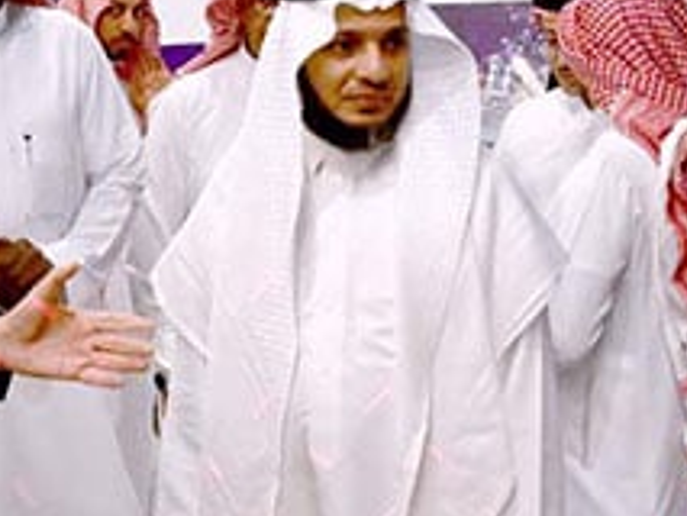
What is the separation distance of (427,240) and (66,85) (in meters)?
1.16

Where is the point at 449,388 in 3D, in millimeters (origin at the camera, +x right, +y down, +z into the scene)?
(156, 196, 2411)

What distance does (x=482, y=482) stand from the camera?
239 centimetres

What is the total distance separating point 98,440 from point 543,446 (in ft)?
3.53

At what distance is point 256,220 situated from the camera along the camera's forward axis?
253cm

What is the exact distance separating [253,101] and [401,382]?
0.52 meters

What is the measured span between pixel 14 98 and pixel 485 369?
4.29 feet

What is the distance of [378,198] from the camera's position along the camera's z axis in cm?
250

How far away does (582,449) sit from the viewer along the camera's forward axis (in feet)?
9.89

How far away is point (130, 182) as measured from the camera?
340 cm

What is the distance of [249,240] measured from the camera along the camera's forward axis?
8.29 ft

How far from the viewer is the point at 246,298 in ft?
8.21

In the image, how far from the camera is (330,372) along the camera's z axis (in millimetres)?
2456

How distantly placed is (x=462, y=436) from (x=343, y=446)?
18cm

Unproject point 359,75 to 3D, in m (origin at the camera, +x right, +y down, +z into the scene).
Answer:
(0.02, -0.27, 2.45)

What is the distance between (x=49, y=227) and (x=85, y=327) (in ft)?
3.68

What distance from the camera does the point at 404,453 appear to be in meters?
2.42

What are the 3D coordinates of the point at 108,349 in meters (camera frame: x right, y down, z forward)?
(-0.32, 0.12, 2.14)
